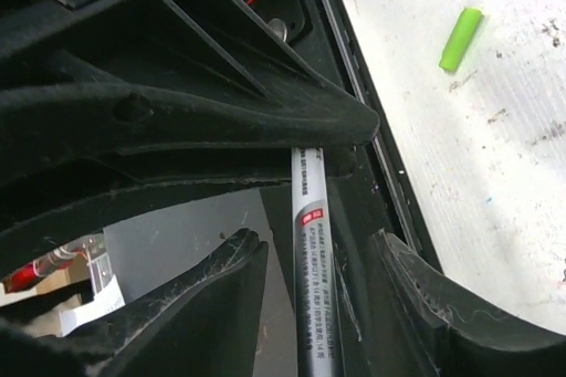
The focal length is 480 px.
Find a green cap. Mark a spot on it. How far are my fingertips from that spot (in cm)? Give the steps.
Where the fingertips would meet: at (313, 238), depth ≈ 14.9 cm
Green cap: at (461, 39), depth ≈ 31.6 cm
Ahead = object depth - fingertip depth = 31.6 - 14.9 = 16.7 cm
Right of the fingertips ≈ 9.4 cm
Down from the fingertips ≈ -11.1 cm
Straight-line distance = √(ahead² + right² + down²) = √(16.7² + 9.4² + (-11.1)²) = 22.1 cm
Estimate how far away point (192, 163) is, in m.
0.142
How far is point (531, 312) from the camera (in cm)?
29.7
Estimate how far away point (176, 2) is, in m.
0.145
